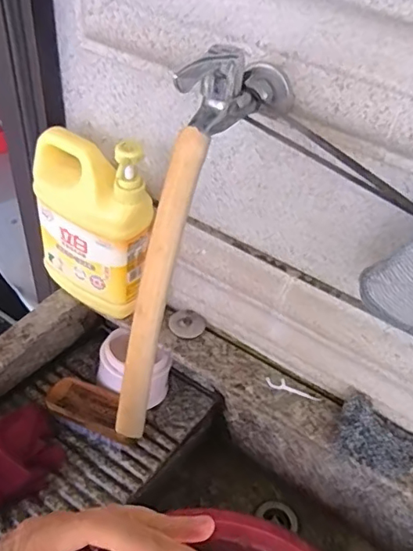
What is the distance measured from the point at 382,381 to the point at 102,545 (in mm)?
417

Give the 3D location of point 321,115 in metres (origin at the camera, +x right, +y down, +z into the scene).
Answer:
(0.089, -0.125, 0.451)

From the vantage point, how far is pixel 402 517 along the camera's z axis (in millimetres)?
670

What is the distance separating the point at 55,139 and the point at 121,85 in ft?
0.307

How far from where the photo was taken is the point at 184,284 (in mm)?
688

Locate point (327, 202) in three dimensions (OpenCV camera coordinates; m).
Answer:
(0.109, -0.064, 0.517)

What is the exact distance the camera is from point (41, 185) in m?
0.624

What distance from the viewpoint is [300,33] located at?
17.06 inches

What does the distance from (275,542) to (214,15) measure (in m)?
0.550

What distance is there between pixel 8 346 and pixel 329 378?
1.286 ft

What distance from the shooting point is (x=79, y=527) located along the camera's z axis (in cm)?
24.6

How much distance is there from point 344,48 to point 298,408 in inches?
15.16

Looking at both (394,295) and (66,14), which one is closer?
(394,295)

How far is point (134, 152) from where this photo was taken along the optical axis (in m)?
0.538

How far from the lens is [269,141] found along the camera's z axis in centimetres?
51.7

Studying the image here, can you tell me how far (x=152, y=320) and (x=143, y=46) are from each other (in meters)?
0.259

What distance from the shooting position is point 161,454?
26.32 inches

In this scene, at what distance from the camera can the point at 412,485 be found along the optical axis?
0.576 meters

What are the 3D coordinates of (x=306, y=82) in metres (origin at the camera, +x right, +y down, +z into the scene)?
(0.075, -0.148, 0.443)
